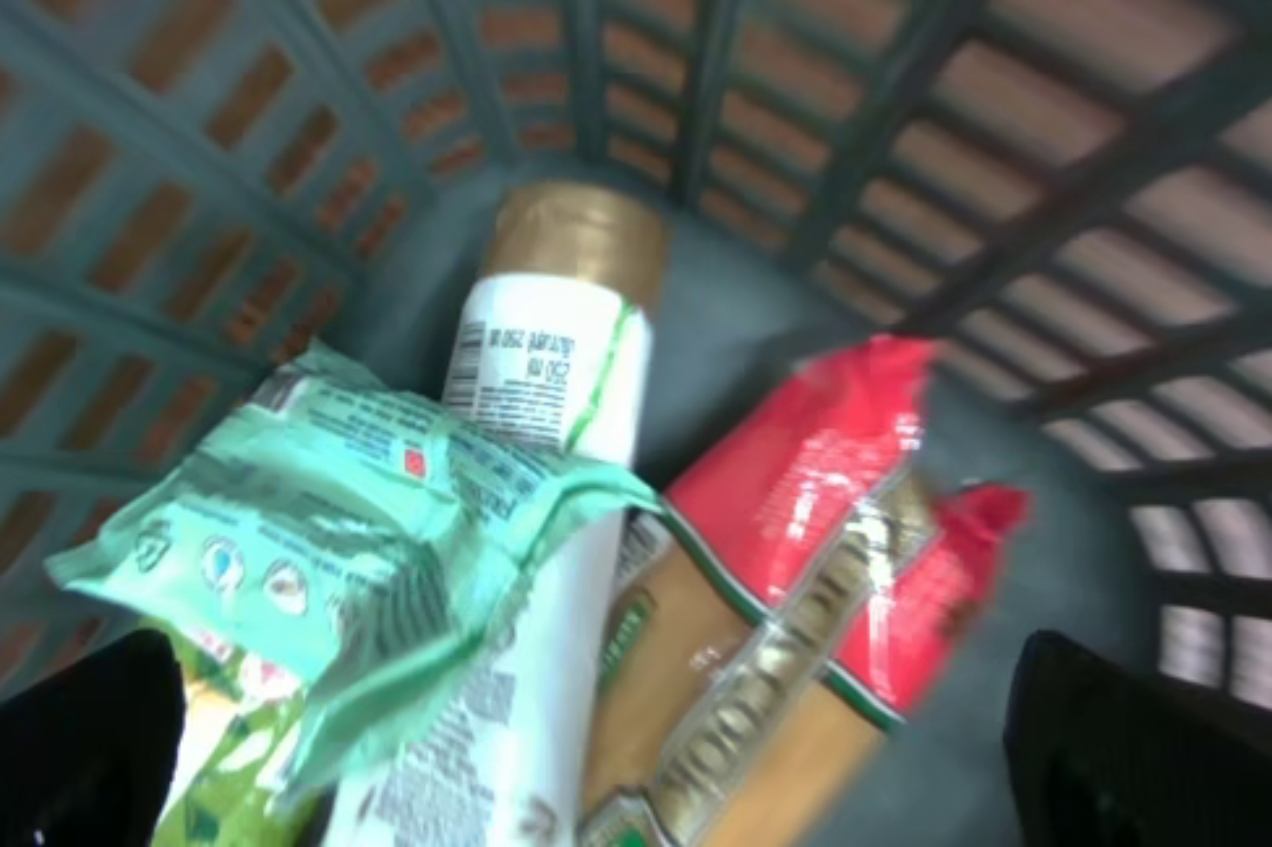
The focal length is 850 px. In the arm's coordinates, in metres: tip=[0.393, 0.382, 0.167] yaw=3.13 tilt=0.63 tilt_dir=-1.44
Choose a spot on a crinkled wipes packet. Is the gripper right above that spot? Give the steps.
Crinkled wipes packet: pixel (343, 537)
Going straight down, the gripper lands at: (622, 596)
Offset right in the picture ≈ -0.051 m
Offset up in the picture ≈ 0.013 m
Picture right, in the arm's axes = (cos(yaw), sin(yaw)) = (cos(3.13), sin(3.13)) = (-1.000, 0.012)
Picture up, in the arm's axes = (-sin(yaw), cos(yaw)) = (-0.012, -1.000)
Move = offset right · picture right + offset up · picture up = -0.051 · (-1.000, 0.012) + 0.013 · (-0.012, -1.000) = (0.051, -0.014) m
Target = tip + move = (0.393, 0.382) + (0.051, -0.014) = (0.444, 0.368) m
Length of the move = √(0.051² + (-0.014)²) = 0.053 m
Lined up (within 0.02 m)? 0.053 ≥ 0.02, so no
